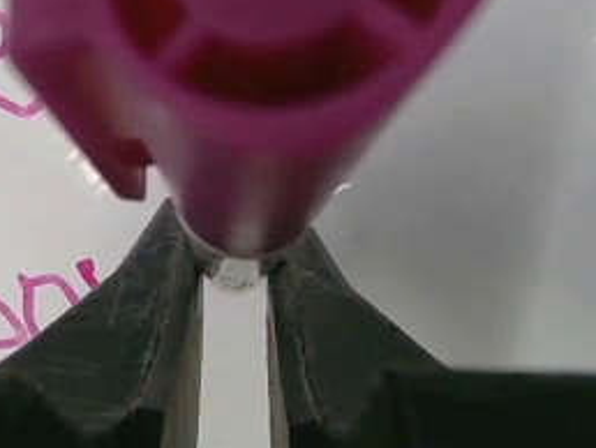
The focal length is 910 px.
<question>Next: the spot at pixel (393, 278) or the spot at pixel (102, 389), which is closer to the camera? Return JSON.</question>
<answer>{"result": "spot at pixel (102, 389)"}</answer>
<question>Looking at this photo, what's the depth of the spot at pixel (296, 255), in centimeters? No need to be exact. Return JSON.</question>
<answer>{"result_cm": 12}</answer>
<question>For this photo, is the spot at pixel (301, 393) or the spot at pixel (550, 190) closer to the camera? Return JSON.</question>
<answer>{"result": "spot at pixel (301, 393)"}</answer>
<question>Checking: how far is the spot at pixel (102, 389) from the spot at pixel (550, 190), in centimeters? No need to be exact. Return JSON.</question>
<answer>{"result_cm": 11}</answer>
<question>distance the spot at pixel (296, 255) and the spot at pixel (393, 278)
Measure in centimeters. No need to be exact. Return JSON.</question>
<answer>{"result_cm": 6}</answer>
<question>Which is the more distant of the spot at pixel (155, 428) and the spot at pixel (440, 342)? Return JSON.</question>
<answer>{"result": "spot at pixel (440, 342)"}</answer>
